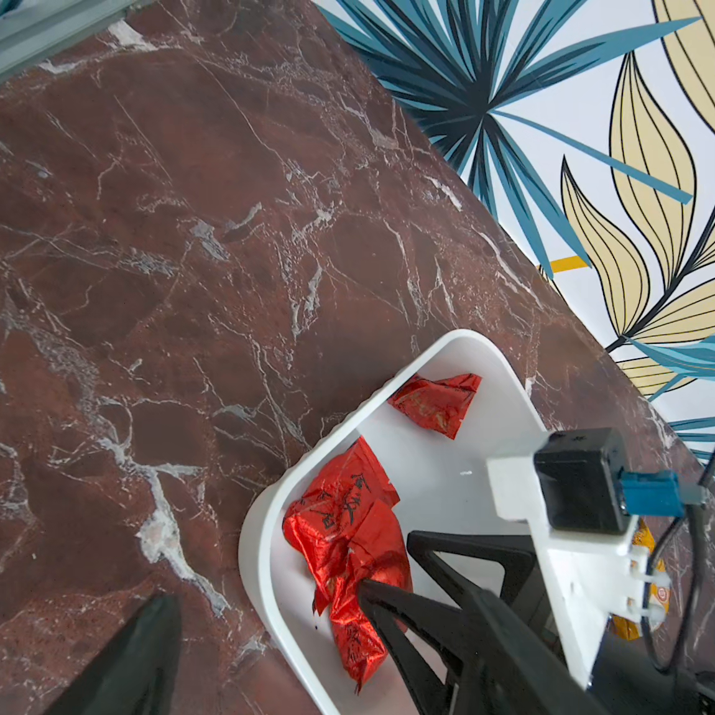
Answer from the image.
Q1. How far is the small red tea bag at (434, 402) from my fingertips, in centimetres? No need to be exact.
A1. 24 cm

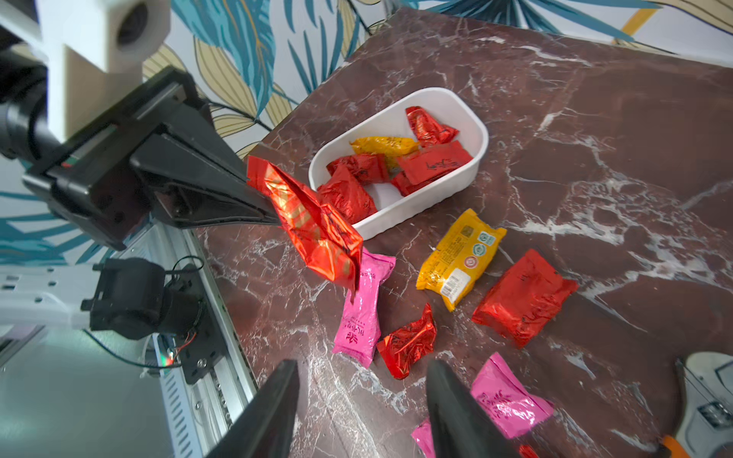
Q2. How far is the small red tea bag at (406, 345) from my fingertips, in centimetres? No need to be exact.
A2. 21 cm

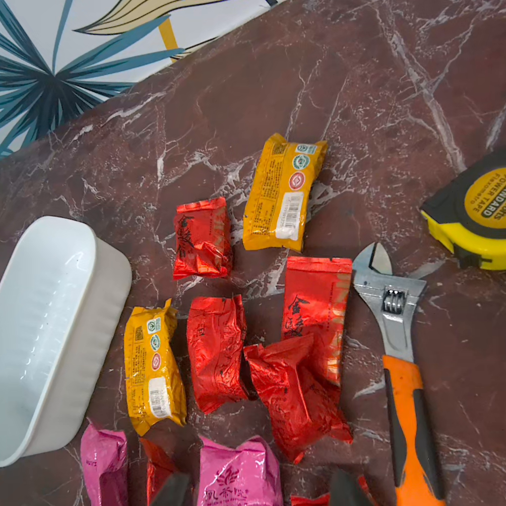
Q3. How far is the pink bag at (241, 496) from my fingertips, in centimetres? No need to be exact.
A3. 16 cm

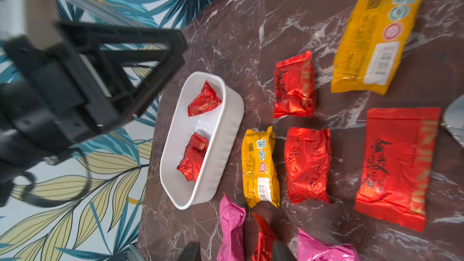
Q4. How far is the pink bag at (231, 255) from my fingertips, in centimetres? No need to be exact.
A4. 21 cm

